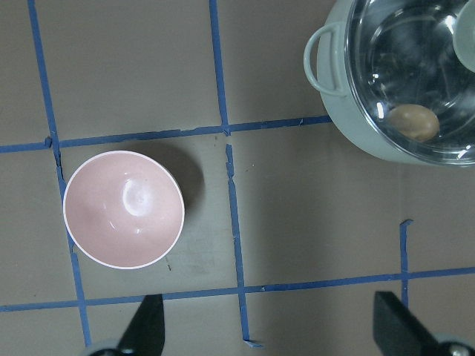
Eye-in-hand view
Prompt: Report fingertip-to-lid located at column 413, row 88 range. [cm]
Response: 36.5 centimetres.

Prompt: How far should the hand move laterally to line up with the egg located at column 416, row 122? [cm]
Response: 18.6 centimetres to the right.

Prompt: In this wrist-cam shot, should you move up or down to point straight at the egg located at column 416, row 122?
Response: Up.

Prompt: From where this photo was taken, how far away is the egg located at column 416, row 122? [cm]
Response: 38.5 centimetres.

